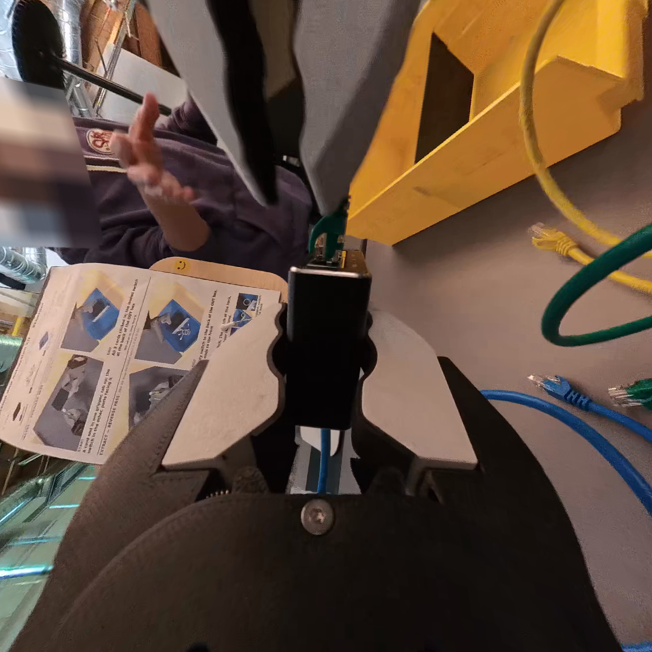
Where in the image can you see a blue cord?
(572, 417)

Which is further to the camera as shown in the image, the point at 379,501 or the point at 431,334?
the point at 431,334

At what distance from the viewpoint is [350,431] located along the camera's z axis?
17.26 inches

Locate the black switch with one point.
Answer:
(326, 345)

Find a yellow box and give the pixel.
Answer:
(477,115)

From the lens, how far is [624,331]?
0.485 feet

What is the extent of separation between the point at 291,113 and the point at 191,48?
102.2 centimetres

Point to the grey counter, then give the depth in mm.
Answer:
(494,299), 267 mm

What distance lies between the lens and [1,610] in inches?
119.41

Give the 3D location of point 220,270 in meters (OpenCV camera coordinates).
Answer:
(-0.171, -0.089, 0.445)

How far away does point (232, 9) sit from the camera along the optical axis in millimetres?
71

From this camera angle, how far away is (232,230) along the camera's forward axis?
2.075 feet

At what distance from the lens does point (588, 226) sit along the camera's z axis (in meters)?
0.204

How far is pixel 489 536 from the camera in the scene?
0.048 m

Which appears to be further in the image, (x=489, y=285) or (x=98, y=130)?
(x=98, y=130)

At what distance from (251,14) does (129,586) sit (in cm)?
12.9

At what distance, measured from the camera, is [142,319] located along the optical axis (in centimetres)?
41.4

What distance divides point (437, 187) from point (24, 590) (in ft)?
19.335

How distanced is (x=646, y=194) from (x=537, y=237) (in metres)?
0.063

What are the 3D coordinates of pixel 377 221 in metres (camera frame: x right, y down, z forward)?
(0.068, -0.136, 0.362)

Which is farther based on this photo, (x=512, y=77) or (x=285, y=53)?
(x=512, y=77)
